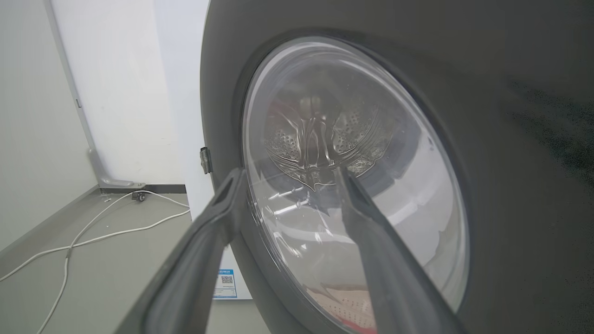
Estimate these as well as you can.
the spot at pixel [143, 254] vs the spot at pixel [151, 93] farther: the spot at pixel [151, 93]
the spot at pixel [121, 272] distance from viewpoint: 733 millimetres
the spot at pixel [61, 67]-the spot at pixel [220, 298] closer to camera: the spot at pixel [220, 298]
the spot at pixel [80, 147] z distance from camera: 1007 millimetres
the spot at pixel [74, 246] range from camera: 833 millimetres
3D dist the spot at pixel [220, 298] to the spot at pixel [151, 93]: 853 millimetres
